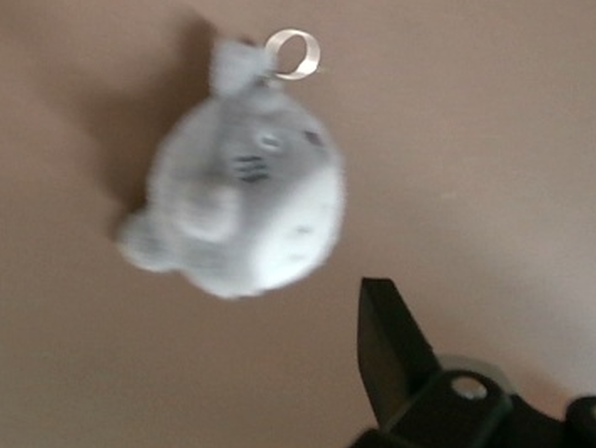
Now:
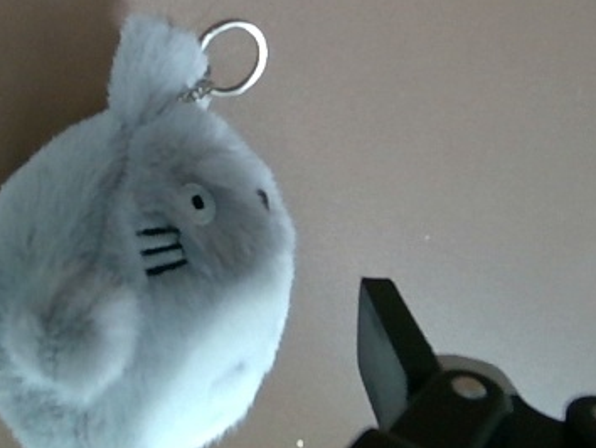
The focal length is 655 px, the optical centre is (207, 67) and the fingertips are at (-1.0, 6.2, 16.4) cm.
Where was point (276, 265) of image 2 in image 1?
[323, 173]
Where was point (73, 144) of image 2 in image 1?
[195, 117]
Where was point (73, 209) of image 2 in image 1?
[198, 151]
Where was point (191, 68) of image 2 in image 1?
[261, 65]
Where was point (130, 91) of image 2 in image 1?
[223, 84]
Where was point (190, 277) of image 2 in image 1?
[265, 181]
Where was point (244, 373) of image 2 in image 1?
[307, 234]
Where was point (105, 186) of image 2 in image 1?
[214, 137]
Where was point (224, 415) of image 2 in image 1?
[300, 257]
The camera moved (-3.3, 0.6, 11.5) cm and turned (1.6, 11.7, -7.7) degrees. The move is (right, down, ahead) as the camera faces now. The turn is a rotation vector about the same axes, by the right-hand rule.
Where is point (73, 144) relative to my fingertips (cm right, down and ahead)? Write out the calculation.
Match in image 1: (195, 117)
Lens distortion: small
Without the rotation = (195, 117) rotated by (-1.6, -11.7, 7.7) degrees = (51, 126)
Shift in x = 51 - 73 = -22 px
Pixels from centre = 51 - 207 = -156 px
Depth = (focal length * move right - pixels from centre * move ahead) / shift = (655 * (-3.3) - (-156) * 11.5) / (-22) = (-2161.5 - (-1794)) / (-22) = -367.5 / (-22) = 16.7 cm
Right of the camera = (x - centre x) * depth / focal length = (73 - 207) * 16.7 / 655 = -3.4 cm
Down from the camera = (y - centre y) * depth / focal length = (144 - 67) * 16.7 / 655 = 2.0 cm
Offset = (right, down, depth) - fingertips = (-3.4, 2.0, 16.7) - (-1.0, 6.2, 16.4) = (-2.4, -4.2, 0.3) cm
Would closing now pinch that exact spot? no
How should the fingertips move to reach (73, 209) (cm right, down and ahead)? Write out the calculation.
Match in image 1: (198, 151)
Lens distortion: small
Without the rotation = (198, 151) rotated by (-1.6, -11.7, 7.7) degrees = (49, 161)
Shift in y = 161 - 209 = -48 px
Pixels from centre = 161 - 67 = 94 px
Depth = (focal length * move down - pixels from centre * move ahead) / shift = (655 * 0.6 - 94 * 11.5) / (-48) = (393 - 1081) / (-48) = -688 / (-48) = 14.3 cm
Right of the camera = (x - centre x) * depth / focal length = (73 - 207) * 14.3 / 655 = -2.9 cm
Down from the camera = (y - centre y) * depth / focal length = (209 - 67) * 14.3 / 655 = 3.1 cm
Offset = (right, down, depth) - fingertips = (-2.9, 3.1, 14.3) - (-1.0, 6.2, 16.4) = (-1.9, -3.1, -2.1) cm
Would closing now pinch that exact spot? no
